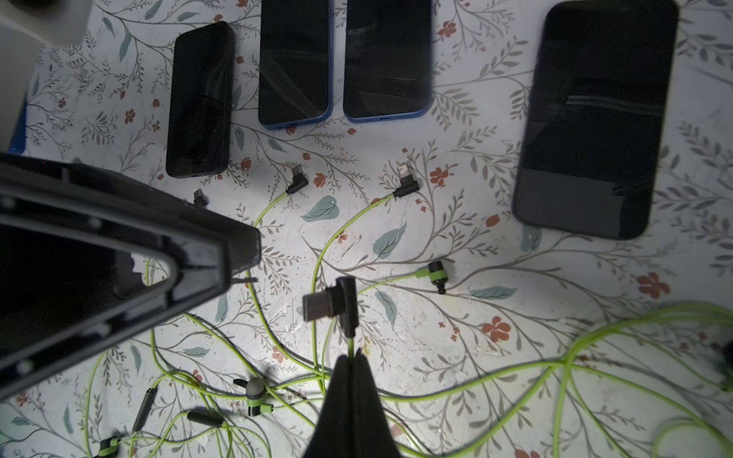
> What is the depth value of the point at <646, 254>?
That's 156 millimetres.
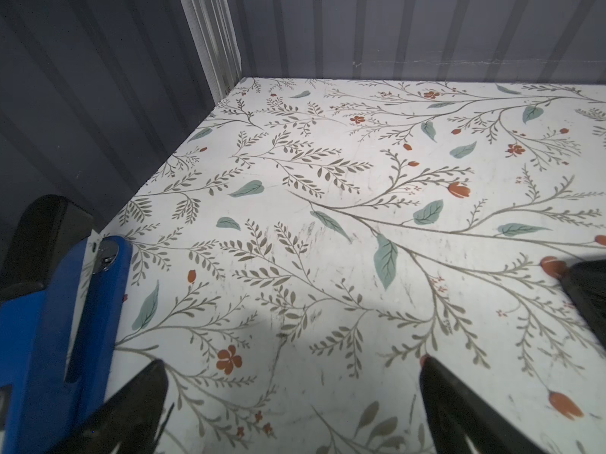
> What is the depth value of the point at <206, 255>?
That's 188 millimetres.
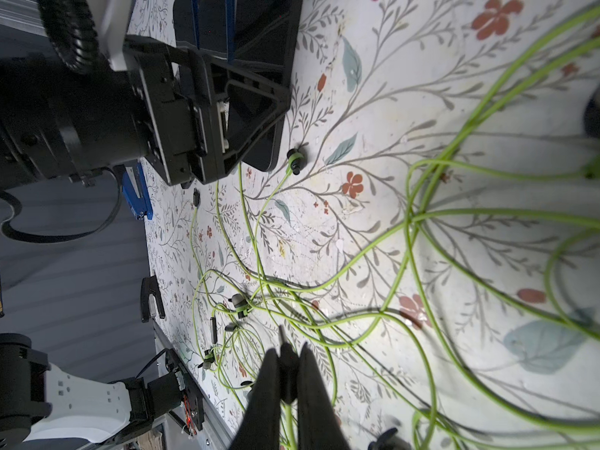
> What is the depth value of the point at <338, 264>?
That's 175 millimetres.
